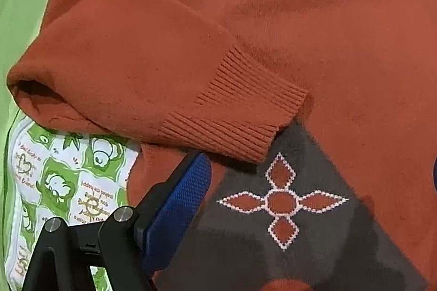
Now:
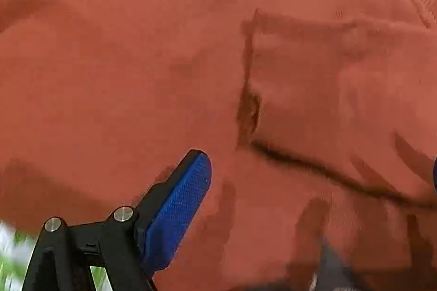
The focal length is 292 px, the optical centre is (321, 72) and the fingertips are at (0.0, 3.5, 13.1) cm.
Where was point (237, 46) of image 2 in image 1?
out of view
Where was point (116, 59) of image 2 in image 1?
[153, 14]
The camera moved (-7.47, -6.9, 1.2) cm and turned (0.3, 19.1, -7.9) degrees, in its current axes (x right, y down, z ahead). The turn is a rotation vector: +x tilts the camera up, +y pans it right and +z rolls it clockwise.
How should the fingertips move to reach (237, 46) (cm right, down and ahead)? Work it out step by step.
Same point in image 1: out of view, so can't triangulate
Estimated depth: about 16.5 cm
Right of the camera: about -4.9 cm
Down from the camera: about -1.5 cm
From the fingertips = (right, down, depth) - fingertips = (-4.9, -1.5, 16.5) - (0.0, 3.5, 13.1) = (-4.9, -5.0, 3.4) cm
Would closing now pinch that exact spot? no
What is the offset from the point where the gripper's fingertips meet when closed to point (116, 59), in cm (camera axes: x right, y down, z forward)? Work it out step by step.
Same point in image 1: (153, 14)
Lens distortion: too large to triangulate
Estimated depth: about 12.5 cm
Right of the camera: about -10.7 cm
Down from the camera: about -0.7 cm
From the fingertips = (right, down, depth) - fingertips = (-10.7, -0.7, 12.5) - (0.0, 3.5, 13.1) = (-10.7, -4.2, -0.6) cm
Would closing now pinch that exact spot? no
